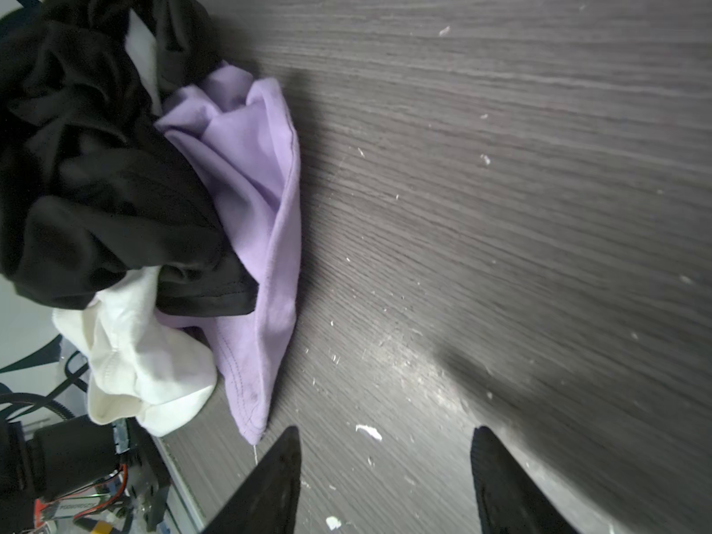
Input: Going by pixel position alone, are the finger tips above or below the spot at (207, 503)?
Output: above
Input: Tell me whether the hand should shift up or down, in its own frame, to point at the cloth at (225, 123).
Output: up
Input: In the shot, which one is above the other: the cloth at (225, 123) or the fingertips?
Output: the cloth at (225, 123)
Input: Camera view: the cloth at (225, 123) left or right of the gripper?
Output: left
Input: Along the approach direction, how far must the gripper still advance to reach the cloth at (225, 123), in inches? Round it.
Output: 5
